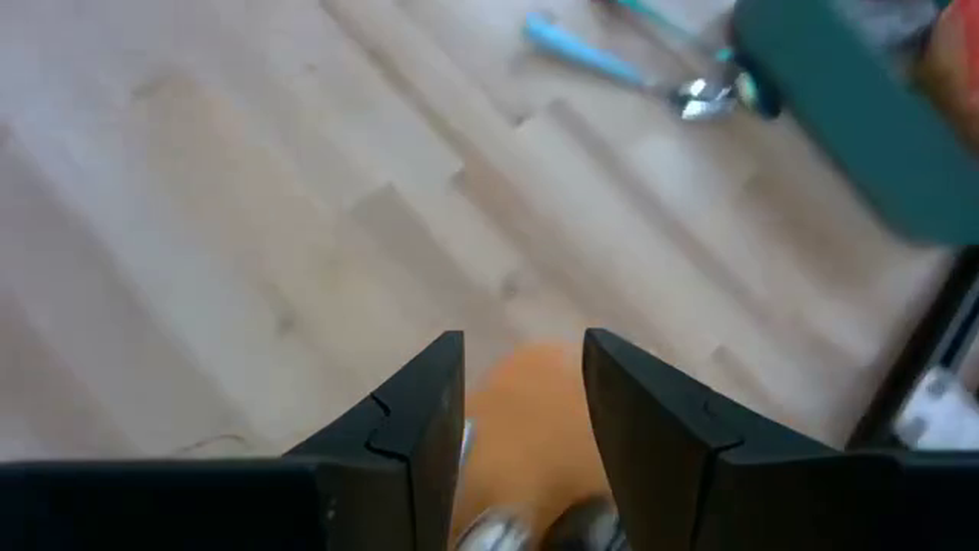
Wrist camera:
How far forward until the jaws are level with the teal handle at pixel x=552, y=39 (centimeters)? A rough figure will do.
27
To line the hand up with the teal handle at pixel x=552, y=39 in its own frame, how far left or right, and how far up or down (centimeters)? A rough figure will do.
right by 3 / up by 8
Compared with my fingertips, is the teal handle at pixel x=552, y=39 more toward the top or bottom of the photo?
top
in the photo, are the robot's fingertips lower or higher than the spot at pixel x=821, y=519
higher
